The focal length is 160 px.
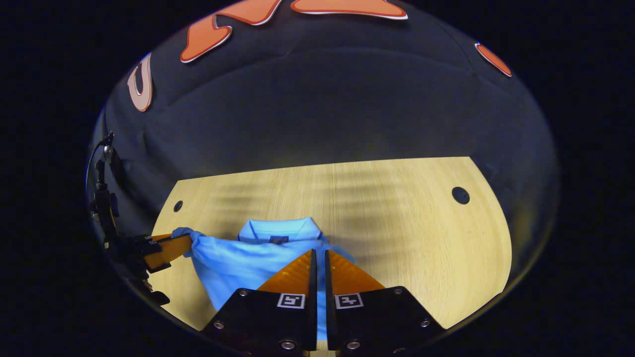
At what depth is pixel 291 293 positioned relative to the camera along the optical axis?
7.2 centimetres

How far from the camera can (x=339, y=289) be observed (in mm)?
76

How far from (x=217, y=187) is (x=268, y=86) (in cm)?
37.9

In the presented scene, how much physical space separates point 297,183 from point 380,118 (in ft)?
0.819

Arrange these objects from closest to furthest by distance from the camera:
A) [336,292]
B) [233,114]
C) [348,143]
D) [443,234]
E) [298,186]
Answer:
[336,292] < [443,234] < [233,114] < [348,143] < [298,186]

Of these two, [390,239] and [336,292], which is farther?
[390,239]

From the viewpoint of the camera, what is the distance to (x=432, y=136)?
0.274 meters

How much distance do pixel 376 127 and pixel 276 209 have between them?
286 millimetres

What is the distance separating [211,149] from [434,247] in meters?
0.558

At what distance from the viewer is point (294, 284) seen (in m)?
0.081

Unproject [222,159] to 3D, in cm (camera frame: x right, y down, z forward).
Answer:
(-26.7, -7.2, 38.2)

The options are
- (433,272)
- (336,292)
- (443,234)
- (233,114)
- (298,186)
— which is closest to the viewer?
(336,292)

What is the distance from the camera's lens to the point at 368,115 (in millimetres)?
253

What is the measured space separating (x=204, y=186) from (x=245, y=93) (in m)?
0.401

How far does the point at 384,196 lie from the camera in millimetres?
308

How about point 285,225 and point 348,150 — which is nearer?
point 285,225

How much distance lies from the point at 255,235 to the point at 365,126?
1.072 ft

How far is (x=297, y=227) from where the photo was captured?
11.18 inches

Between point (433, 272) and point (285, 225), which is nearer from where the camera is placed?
point (433, 272)

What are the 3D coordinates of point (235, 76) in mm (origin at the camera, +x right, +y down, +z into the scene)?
(-134, -197, 174)

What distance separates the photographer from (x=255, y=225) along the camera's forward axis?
11.85 inches

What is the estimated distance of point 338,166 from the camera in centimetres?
39.8

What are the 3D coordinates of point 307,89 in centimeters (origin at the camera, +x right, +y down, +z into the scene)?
(-1.7, -16.7, 21.2)
